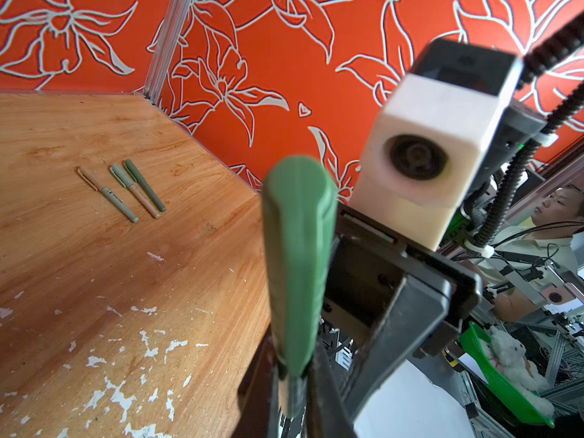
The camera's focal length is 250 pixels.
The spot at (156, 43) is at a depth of 68.8 cm.
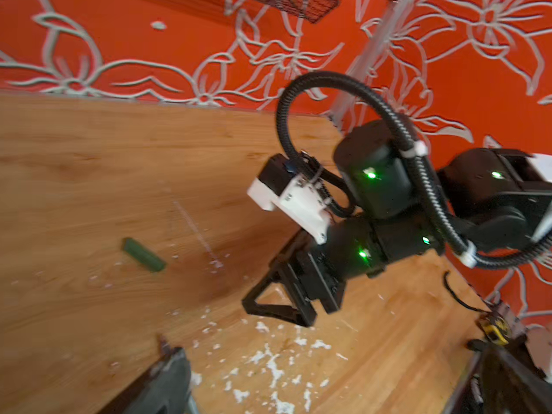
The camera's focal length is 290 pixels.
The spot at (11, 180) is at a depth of 42.6 cm.
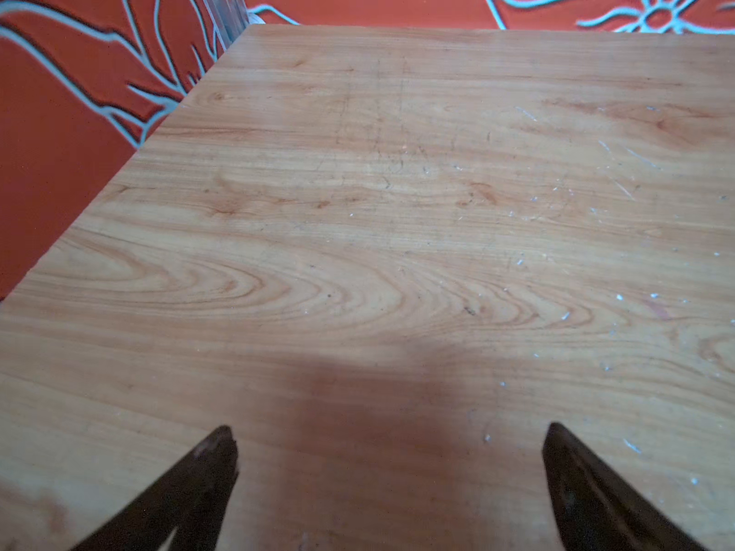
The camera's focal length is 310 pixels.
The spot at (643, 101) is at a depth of 24.4 cm.
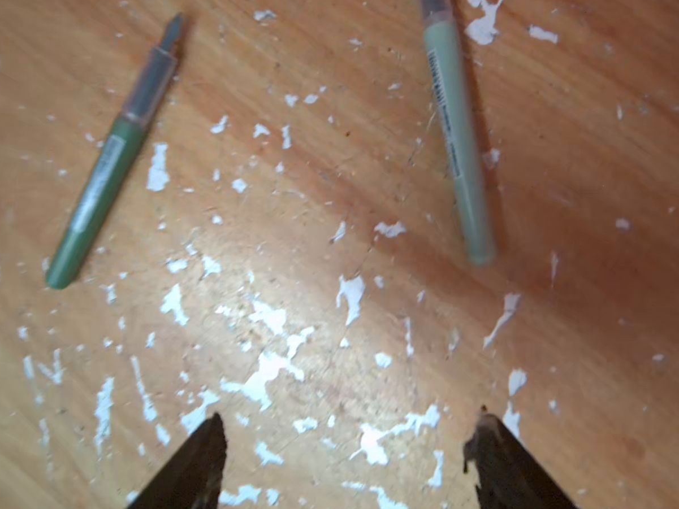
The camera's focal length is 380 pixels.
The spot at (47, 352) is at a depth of 19.1 cm.
